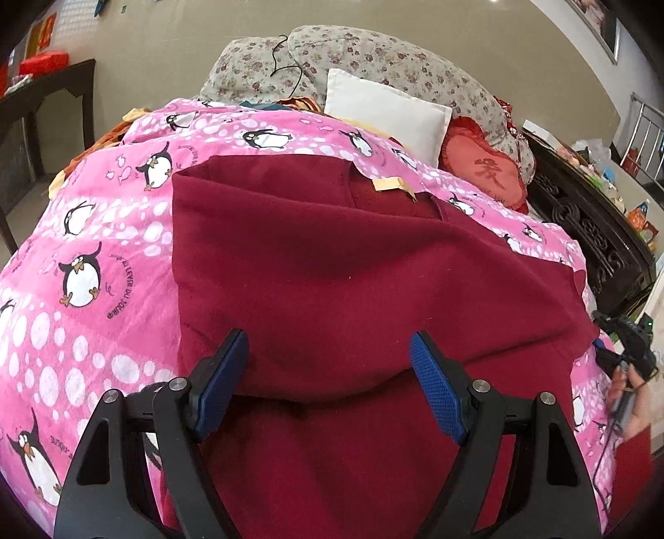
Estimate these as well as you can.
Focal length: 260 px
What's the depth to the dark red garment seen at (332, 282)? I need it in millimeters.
About 147 millimeters from the camera.
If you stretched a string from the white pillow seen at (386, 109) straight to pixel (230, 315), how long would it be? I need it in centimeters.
Looks like 73.0 centimeters.
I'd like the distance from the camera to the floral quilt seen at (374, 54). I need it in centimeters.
59.9 centimeters.
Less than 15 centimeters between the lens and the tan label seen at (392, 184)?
No
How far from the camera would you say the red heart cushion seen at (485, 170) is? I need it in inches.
Estimated at 27.2 inches.
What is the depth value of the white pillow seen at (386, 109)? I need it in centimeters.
Its depth is about 62.2 centimeters.
